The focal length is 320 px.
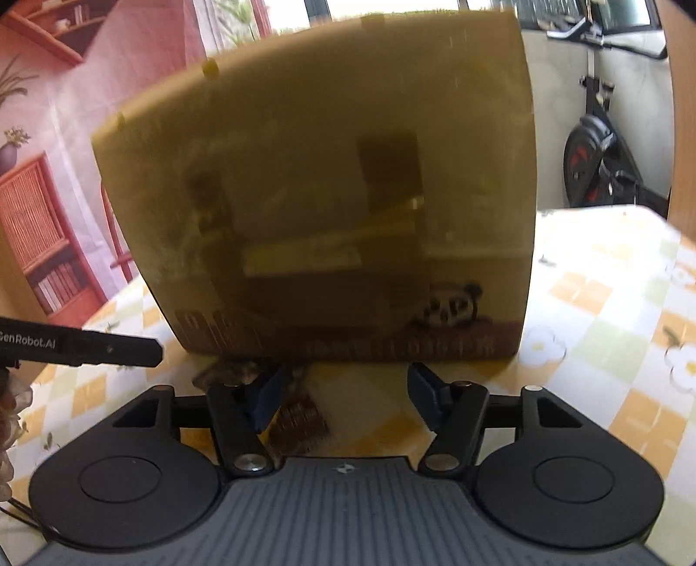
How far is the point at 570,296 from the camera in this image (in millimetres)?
235

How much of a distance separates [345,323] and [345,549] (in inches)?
7.03

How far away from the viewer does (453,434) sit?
2.58 inches

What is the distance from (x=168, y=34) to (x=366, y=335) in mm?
1258

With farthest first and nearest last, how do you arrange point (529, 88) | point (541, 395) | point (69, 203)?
point (69, 203) → point (529, 88) → point (541, 395)

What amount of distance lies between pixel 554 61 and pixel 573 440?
5.787ft

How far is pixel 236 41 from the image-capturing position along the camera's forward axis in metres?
0.97

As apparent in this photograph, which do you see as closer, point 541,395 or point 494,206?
point 541,395

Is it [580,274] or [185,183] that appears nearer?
[185,183]

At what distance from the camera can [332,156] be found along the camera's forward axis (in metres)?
0.15

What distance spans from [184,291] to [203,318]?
28 mm

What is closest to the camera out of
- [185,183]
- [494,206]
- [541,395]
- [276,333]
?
[541,395]

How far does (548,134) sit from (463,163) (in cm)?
161.7

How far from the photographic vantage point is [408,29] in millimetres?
106

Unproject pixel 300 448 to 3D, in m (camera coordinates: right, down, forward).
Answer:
(-0.026, 0.100, 0.184)

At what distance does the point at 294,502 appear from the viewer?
0.04 metres

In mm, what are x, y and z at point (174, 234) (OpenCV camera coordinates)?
(-121, -38, 208)

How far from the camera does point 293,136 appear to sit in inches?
5.93

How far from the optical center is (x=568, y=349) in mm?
191

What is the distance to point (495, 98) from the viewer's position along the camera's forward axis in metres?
0.12

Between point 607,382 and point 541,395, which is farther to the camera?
point 607,382

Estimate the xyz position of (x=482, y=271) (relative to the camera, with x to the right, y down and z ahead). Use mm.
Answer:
(78, -10, 170)

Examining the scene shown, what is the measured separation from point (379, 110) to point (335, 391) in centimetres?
17.9
